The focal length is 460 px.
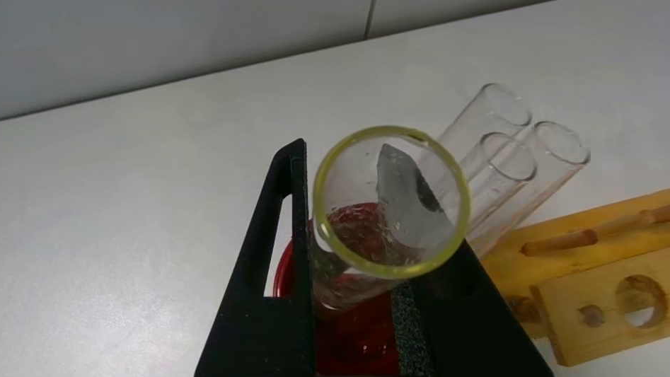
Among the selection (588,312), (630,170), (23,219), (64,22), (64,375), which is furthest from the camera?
(630,170)

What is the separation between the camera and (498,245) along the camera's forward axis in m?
0.28

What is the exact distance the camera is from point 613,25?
1.138 ft

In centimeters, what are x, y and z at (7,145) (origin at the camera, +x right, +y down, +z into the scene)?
(-22.7, -3.0, 29.8)

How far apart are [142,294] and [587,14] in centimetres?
37.2

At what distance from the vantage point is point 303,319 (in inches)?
3.06

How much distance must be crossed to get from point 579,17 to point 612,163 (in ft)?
0.38

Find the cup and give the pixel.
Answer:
(350,346)

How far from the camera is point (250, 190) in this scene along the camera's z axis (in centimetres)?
29.8

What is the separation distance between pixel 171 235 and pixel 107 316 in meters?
0.06

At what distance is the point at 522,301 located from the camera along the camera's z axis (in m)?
0.27

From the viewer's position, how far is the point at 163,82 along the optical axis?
0.32 meters

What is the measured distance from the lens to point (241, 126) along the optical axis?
1.016ft

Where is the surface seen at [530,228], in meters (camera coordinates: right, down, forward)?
(0.119, 0.024, 0.287)

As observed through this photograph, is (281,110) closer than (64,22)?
No

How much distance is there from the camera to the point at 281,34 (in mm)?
305

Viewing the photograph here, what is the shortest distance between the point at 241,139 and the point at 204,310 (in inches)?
4.45

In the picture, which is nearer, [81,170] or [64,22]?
[64,22]
